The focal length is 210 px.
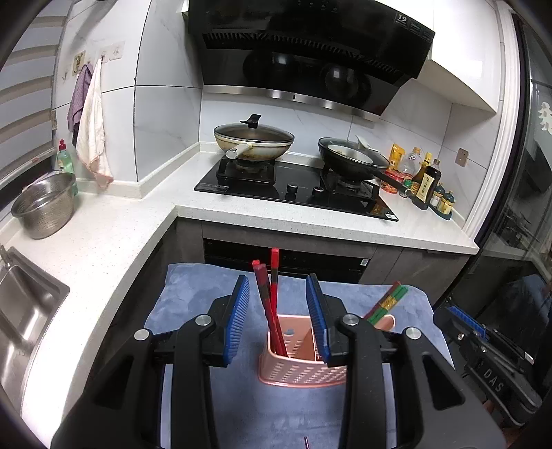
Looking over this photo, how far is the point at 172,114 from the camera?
26.60 inches

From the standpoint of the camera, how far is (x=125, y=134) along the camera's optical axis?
47.1 centimetres

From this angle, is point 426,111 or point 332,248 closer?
point 332,248

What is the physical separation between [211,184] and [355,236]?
0.52 metres

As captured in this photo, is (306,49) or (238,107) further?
(238,107)

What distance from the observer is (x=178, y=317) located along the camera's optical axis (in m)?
0.36

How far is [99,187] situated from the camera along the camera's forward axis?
0.54 meters

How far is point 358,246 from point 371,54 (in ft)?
2.33

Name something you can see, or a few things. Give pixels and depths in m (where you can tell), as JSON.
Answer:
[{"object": "sink", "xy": [24, 311]}, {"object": "steel bowl", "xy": [45, 204]}, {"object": "blue cloth", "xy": [193, 304], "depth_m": 0.394}, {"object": "kitchen counter", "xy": [311, 221], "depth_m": 0.629}, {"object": "pink perforated utensil basket", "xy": [304, 370], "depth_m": 0.226}]

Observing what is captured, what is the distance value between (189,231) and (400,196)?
103.5 centimetres

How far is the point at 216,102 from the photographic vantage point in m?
0.94

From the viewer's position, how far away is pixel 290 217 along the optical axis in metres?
0.63

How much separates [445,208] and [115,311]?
1.38 m

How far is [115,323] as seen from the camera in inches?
12.09

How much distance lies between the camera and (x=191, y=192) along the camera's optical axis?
0.66m

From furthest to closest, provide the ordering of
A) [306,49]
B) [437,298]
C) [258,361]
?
[437,298], [306,49], [258,361]

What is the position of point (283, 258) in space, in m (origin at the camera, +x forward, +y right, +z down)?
(0.717, 0.022, 0.115)

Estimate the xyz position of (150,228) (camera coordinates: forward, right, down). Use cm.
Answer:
(47.8, -32.3, 1.2)
